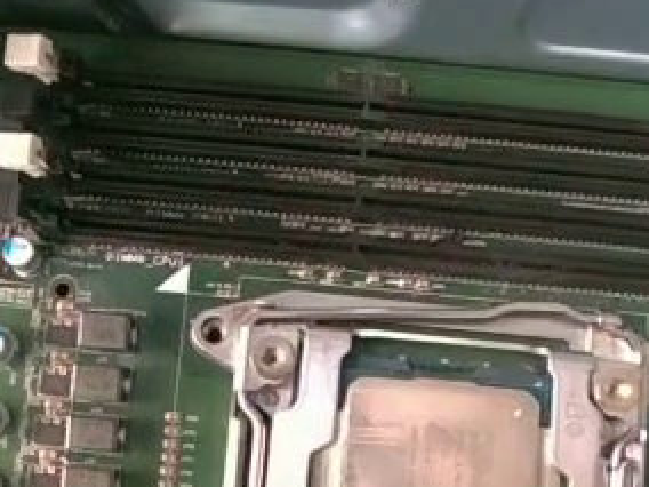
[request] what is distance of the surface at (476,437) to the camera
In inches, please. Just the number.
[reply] 6.9
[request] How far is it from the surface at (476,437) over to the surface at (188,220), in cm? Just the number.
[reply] 7.3
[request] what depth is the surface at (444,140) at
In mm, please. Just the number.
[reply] 197
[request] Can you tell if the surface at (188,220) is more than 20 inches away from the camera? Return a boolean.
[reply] false
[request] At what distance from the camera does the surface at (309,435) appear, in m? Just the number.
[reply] 0.175
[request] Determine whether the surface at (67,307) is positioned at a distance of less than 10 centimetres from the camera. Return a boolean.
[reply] false
